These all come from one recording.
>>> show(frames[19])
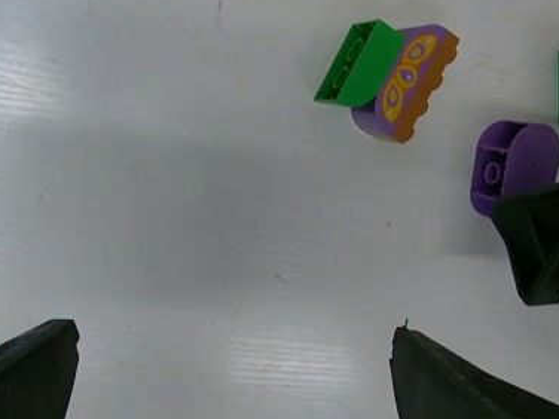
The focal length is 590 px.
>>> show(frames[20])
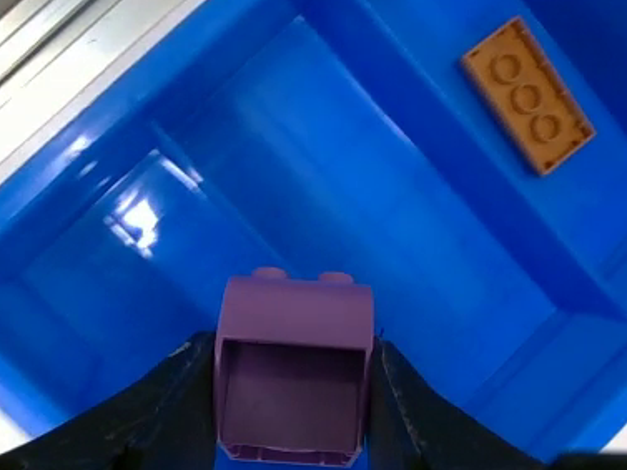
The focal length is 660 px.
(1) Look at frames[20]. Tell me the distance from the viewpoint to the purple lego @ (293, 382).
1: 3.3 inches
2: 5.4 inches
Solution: 2
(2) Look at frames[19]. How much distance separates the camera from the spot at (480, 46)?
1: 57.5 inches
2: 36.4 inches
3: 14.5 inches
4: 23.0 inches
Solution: 3
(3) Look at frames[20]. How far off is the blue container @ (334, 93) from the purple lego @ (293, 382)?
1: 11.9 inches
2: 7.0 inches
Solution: 2
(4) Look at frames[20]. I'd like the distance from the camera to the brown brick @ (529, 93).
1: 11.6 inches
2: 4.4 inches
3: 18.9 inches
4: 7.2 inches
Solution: 1
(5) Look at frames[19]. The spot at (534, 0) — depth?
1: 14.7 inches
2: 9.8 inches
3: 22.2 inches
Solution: 1
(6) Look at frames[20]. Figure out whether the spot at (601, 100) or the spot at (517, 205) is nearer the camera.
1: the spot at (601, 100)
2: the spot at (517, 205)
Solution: 2
